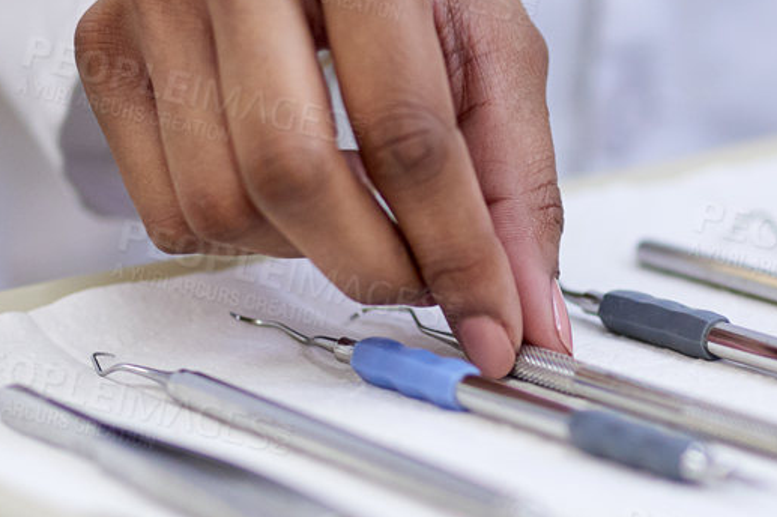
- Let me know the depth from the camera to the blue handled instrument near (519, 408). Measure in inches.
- around 30.7 inches
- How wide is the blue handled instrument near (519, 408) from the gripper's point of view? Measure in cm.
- around 1.0 centimetres
